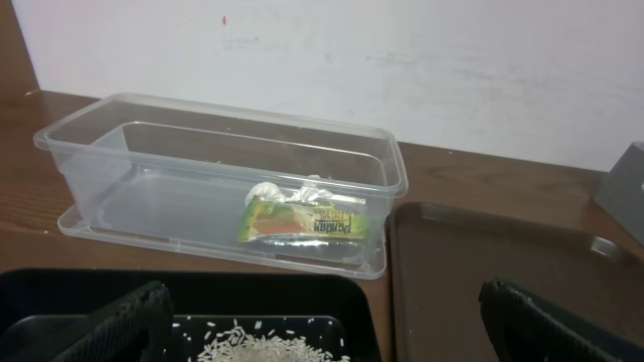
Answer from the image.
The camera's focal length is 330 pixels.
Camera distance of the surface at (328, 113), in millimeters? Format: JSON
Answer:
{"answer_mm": 593}
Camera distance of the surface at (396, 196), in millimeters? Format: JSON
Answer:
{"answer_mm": 271}
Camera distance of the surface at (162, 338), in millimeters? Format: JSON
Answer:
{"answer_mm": 90}
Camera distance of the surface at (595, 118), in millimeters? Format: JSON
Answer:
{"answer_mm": 571}
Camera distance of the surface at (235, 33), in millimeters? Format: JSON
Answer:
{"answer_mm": 532}
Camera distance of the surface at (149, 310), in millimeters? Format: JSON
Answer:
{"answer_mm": 84}
